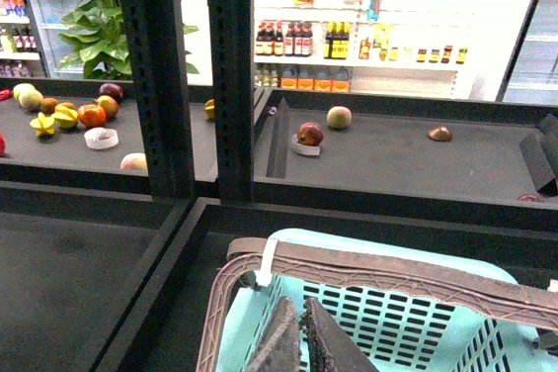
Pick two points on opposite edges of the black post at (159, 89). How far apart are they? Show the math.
True span ≈ 9.2 cm
Endpoints: (135, 92), (186, 87)
Apparent span = √((186 - 135)² + (92 - 87)²) = 51 px
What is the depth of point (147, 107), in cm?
72.1
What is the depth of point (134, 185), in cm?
89.1
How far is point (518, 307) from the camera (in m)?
0.250
